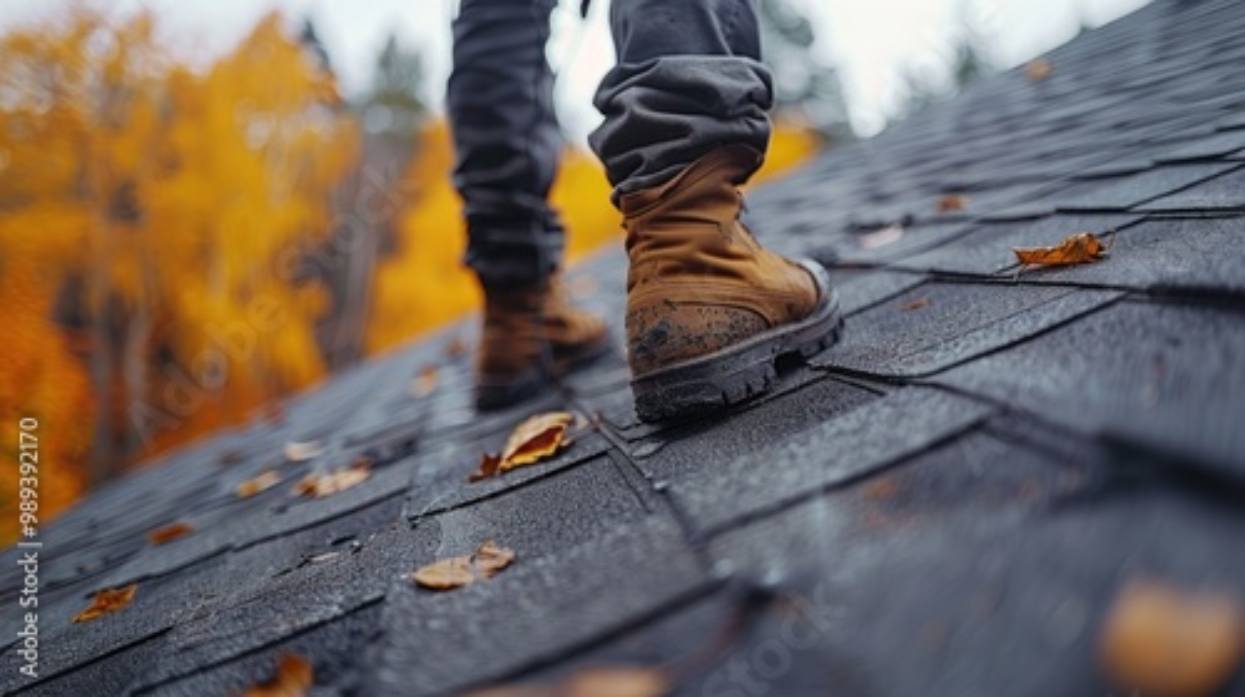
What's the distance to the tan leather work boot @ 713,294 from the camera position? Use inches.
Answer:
27.1 inches
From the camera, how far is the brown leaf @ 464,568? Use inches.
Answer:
20.8 inches
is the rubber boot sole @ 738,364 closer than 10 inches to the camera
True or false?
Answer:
false
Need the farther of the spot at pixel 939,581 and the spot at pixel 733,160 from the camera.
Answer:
the spot at pixel 733,160
